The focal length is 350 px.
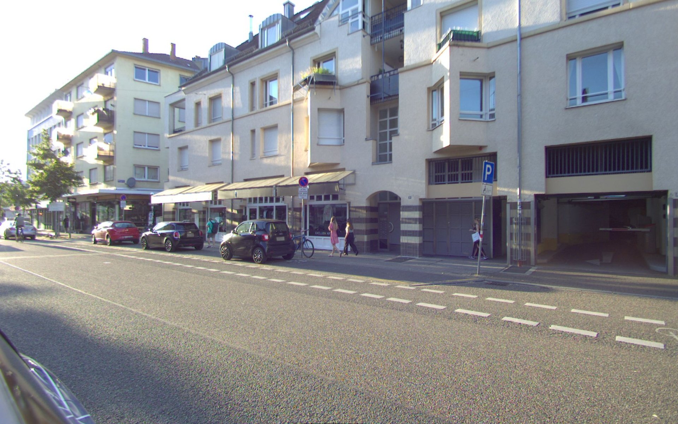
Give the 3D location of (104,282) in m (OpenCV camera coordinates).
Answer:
(-5.28, 1.61, 8.12)

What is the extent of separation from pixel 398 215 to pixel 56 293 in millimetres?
12470

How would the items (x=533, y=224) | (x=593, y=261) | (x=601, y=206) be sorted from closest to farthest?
(x=533, y=224), (x=593, y=261), (x=601, y=206)

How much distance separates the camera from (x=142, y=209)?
110 ft

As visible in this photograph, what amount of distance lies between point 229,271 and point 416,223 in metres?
7.32

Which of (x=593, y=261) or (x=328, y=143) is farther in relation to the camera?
(x=328, y=143)

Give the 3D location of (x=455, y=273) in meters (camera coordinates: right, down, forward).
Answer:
(3.61, 1.80, 10.43)

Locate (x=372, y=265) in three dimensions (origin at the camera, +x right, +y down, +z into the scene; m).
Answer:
(1.37, 1.86, 12.41)

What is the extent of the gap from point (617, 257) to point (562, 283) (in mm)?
7201

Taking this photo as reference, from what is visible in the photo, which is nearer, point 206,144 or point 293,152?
point 293,152

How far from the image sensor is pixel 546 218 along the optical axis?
15.2m

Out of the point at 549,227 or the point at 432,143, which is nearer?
the point at 432,143

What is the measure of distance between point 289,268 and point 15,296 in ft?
22.3

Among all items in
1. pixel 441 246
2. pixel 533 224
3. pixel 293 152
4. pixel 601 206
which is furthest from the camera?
pixel 601 206

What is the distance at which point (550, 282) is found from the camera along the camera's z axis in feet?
29.1

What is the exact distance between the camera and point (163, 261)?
13.0 meters

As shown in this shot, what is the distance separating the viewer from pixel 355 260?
1354 cm

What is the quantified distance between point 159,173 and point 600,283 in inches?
1387

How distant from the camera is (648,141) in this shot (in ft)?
38.3

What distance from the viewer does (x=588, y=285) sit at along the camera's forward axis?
838 cm

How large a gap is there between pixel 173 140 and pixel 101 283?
19957mm

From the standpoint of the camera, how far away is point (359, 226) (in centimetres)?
1551

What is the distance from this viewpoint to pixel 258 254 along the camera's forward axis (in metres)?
12.5
